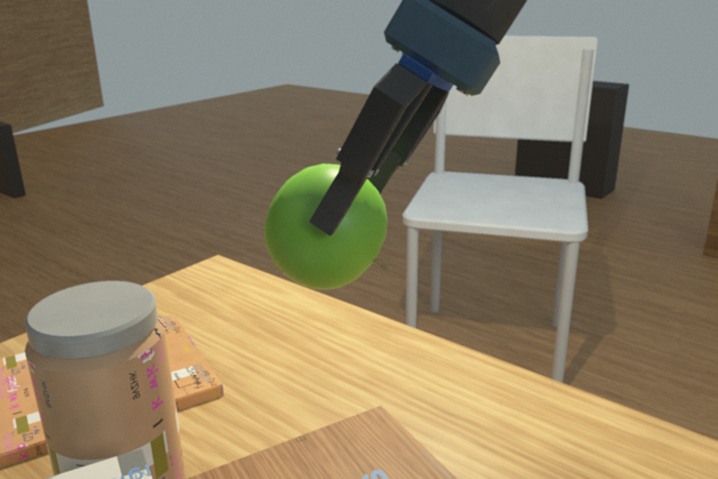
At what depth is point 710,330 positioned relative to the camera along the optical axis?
6.545 ft

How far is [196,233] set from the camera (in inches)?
109.67

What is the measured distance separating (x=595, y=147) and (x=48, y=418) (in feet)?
9.923

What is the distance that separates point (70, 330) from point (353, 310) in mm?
358

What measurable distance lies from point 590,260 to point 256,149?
2294mm

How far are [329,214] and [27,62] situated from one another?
5016mm

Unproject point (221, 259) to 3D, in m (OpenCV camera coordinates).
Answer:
(-0.170, 0.024, 0.817)

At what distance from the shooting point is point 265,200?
3.184 metres

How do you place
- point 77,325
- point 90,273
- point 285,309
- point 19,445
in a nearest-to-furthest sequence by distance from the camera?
point 77,325 < point 19,445 < point 285,309 < point 90,273

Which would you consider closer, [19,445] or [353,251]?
[353,251]

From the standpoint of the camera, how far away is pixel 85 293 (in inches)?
16.16

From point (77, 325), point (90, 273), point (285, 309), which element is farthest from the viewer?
point (90, 273)

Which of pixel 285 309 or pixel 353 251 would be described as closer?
pixel 353 251

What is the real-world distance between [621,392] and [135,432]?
5.154 ft

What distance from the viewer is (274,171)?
11.968 ft

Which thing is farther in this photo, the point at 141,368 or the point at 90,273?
the point at 90,273

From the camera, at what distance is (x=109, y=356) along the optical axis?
37.3 centimetres

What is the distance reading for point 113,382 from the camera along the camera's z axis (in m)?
0.374

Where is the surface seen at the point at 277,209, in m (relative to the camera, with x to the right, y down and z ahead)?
(-0.049, -0.018, 0.403)

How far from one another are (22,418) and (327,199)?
32.2 cm

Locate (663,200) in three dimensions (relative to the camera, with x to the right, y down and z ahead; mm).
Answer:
(1428, -184, 3110)

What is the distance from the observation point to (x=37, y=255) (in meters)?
2.592

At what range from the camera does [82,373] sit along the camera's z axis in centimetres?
36.6
